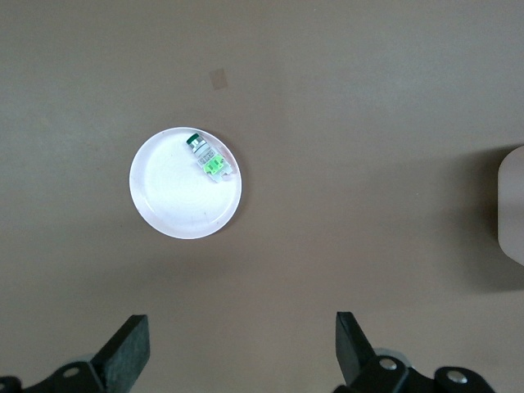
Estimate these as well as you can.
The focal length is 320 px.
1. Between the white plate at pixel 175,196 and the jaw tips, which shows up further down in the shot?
In the shot, the jaw tips appear further down.
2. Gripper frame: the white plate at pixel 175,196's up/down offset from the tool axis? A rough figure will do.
You need 34 millimeters up.
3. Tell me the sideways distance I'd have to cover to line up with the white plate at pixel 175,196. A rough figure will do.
142 millimeters to the left.
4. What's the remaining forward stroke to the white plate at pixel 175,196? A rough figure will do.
Still 382 millimeters.
